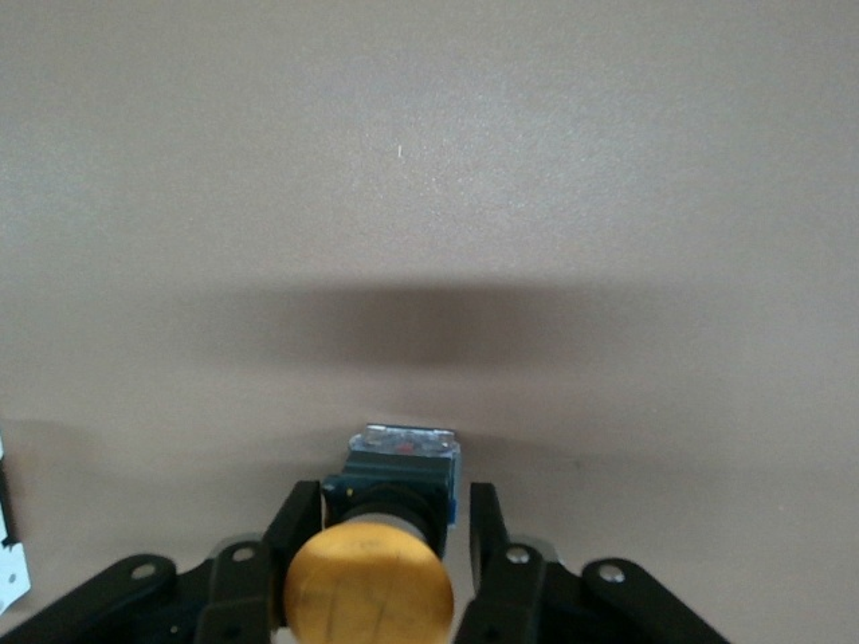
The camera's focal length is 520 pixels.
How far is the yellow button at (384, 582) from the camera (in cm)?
11.7
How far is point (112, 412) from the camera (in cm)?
19.5
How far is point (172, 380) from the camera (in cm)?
19.2
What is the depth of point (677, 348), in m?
0.18
